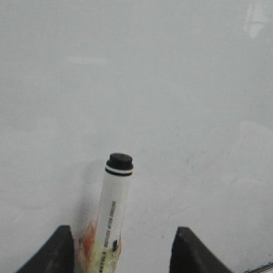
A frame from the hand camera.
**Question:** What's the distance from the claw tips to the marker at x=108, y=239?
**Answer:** ~7.9 centimeters

